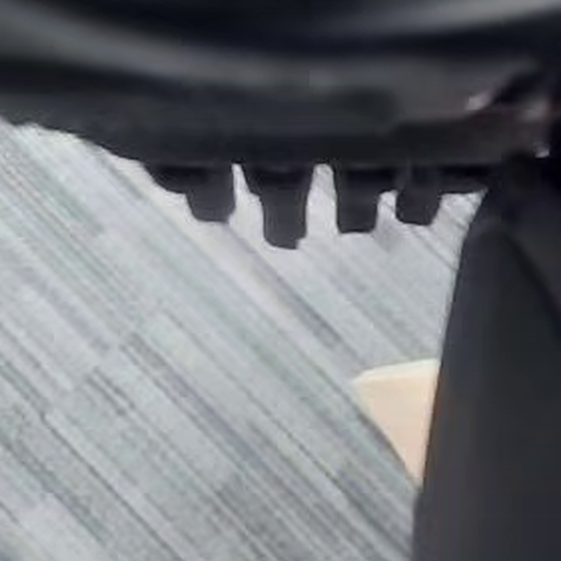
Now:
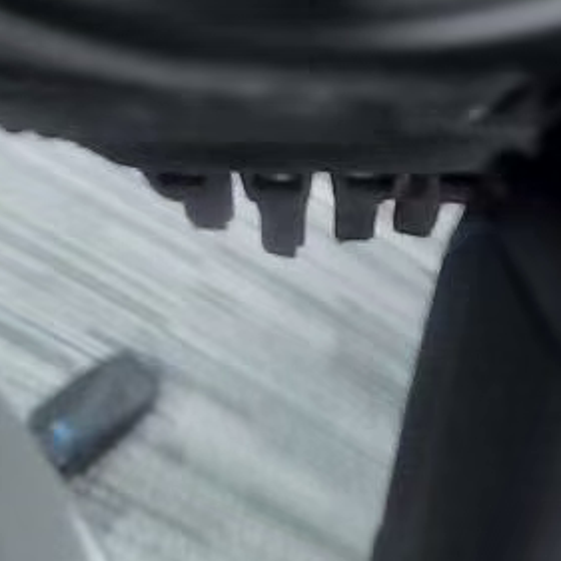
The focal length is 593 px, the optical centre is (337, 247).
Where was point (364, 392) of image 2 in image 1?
[229, 538]
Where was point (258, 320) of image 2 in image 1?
[134, 421]
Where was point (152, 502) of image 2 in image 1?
out of view
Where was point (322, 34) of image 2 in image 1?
moved
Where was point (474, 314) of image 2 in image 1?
on the gripper
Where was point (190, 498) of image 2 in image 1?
out of view
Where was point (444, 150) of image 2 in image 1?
on the gripper
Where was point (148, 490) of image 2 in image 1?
out of view
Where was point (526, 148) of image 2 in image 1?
on the gripper
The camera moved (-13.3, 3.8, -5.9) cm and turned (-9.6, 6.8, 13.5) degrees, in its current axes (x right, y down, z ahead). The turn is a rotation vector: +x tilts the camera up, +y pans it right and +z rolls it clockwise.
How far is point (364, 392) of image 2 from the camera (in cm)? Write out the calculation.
In image 1: (229, 538)
Lens distortion: small
Corrected for the turn = (229, 538) rotated by (9.6, -6.8, -13.5) degrees = (222, 452)
Parallax in x = 222 - 364 = -142 px
Pixels from centre = 222 - 337 = -115 px
Depth = (focal length · move right - pixels from centre · move ahead) / parallax = (593 · (-13.3) - (-115) · (-5.9)) / (-142) = (-7886.9 - 678.5) / (-142) = -8565.4 / (-142) = 60.3 cm
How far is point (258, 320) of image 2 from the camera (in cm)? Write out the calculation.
In image 1: (134, 421)
Lens distortion: small
Corrected for the turn = (134, 421) rotated by (9.6, -6.8, -13.5) degrees = (98, 374)
Parallax in x = 98 - 258 = -160 px
Pixels from centre = 98 - 337 = -239 px
Depth = (focal length · move right - pixels from centre · move ahead) / parallax = (593 · (-13.3) - (-239) · (-5.9)) / (-160) = (-7886.9 - 1410.1) / (-160) = -9297 / (-160) = 58.1 cm
